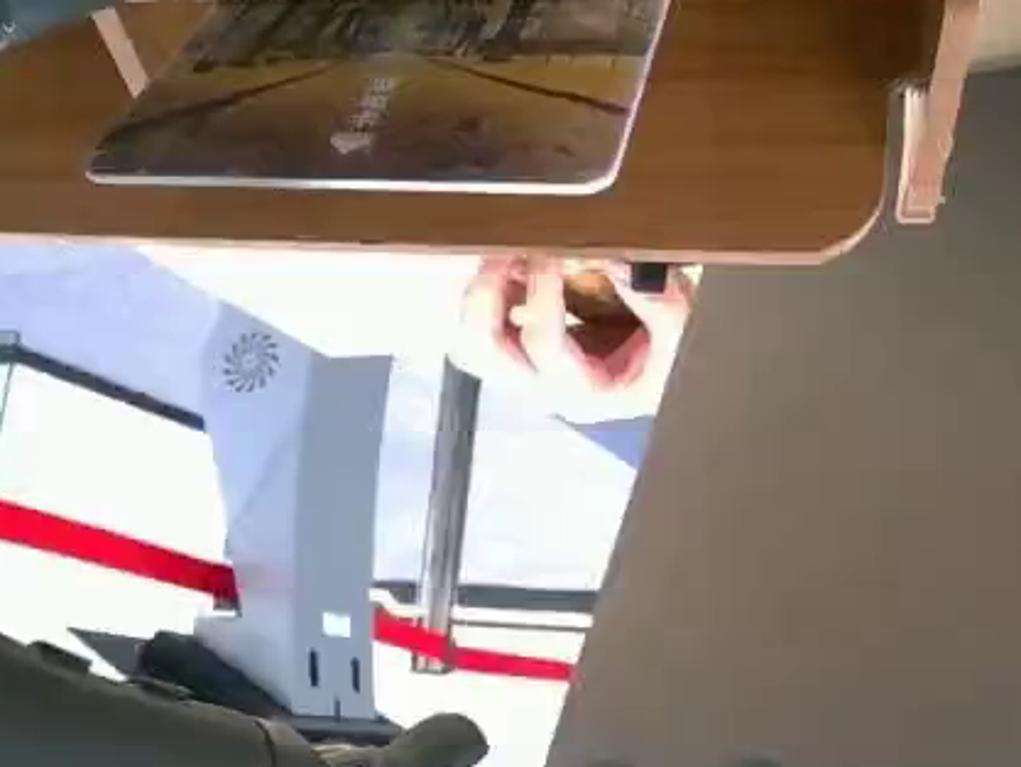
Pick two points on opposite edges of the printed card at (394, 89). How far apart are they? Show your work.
True size ~ 5.7 cm
Opposite edges: (138, 89), (642, 89)
Apparent size = 642 - 138 = 504 px
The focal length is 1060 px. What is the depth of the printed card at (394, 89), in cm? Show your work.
Distance = focal length * true size / apparent size = 1060 * 5.7 / 504 = 12.0 cm
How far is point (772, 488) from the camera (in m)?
0.248
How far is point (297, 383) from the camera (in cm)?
140.9
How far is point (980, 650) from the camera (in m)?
0.205
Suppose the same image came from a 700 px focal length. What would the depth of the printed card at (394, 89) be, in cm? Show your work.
Distance = focal length * true size / apparent size = 700 * 5.7 / 504 = 7.9 cm
